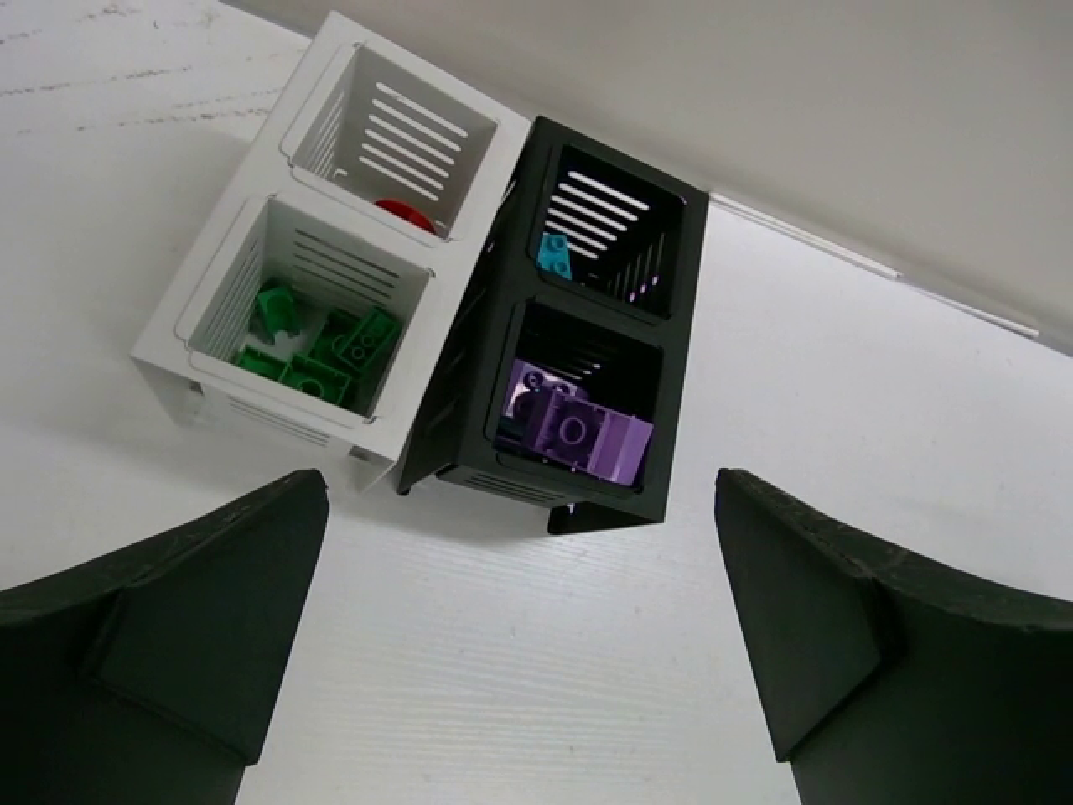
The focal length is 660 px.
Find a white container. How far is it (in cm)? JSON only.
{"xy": [371, 124], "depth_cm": 35.3}
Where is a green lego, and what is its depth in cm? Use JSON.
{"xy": [307, 376], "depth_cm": 34.8}
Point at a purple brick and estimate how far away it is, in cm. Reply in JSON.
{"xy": [572, 431], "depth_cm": 31.7}
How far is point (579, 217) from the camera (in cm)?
39.2
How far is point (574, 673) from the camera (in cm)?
41.0
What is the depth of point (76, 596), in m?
0.079
